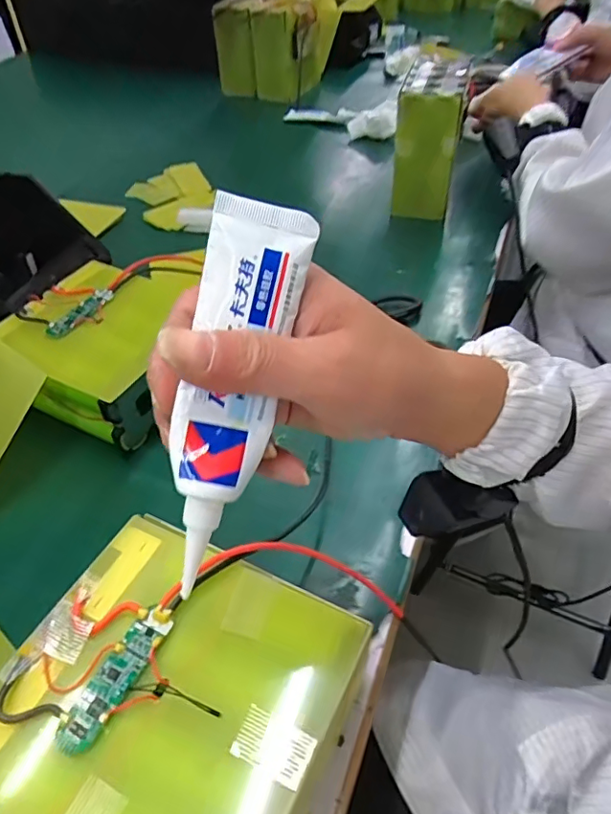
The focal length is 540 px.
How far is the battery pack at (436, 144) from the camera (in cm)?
66.2
